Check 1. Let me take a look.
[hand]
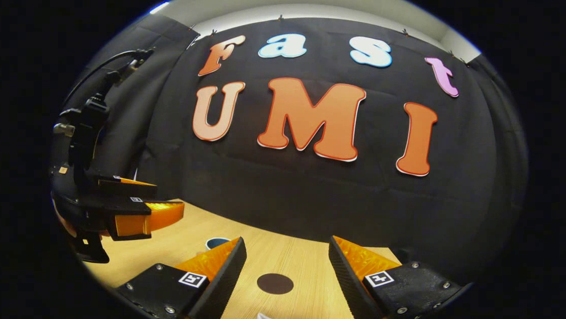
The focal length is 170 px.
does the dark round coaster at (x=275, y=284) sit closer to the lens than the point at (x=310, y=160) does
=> yes
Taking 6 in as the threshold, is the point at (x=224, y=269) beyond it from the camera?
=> no
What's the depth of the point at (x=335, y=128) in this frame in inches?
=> roughly 19.9 in
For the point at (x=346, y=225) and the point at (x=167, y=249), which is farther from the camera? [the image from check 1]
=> the point at (x=346, y=225)
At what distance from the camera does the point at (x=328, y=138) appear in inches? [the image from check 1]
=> roughly 20.1 in
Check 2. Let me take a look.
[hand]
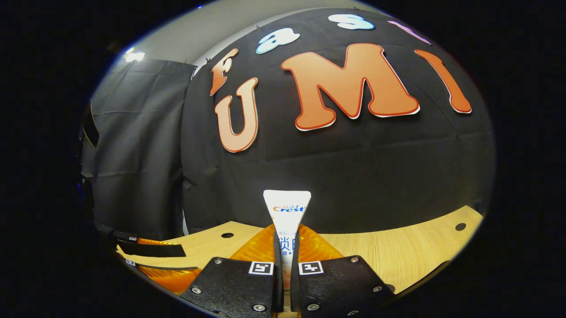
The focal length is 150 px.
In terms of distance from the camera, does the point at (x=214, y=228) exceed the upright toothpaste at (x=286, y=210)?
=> yes
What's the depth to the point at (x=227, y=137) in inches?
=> roughly 22.1 in
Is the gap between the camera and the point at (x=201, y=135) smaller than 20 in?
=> no
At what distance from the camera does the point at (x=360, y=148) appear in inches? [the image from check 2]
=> roughly 12.1 in
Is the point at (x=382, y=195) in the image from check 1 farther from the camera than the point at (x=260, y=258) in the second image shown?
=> yes
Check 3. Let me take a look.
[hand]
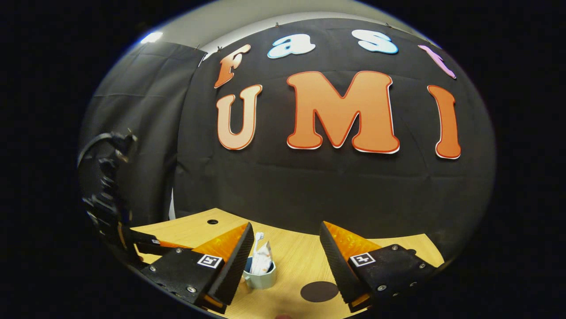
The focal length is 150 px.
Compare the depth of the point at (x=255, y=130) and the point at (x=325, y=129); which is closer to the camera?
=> the point at (x=325, y=129)
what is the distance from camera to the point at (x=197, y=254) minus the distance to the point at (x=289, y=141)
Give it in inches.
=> roughly -15.1 in
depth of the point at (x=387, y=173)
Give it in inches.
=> roughly 12.9 in
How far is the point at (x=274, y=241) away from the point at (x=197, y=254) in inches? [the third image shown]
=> roughly 17.1 in
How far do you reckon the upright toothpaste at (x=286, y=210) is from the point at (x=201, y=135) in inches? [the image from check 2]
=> roughly 28.2 in
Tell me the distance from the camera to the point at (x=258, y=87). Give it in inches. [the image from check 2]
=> roughly 17.3 in
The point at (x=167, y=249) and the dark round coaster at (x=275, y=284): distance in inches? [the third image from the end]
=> roughly 12.3 in
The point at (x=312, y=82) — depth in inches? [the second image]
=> roughly 13.1 in
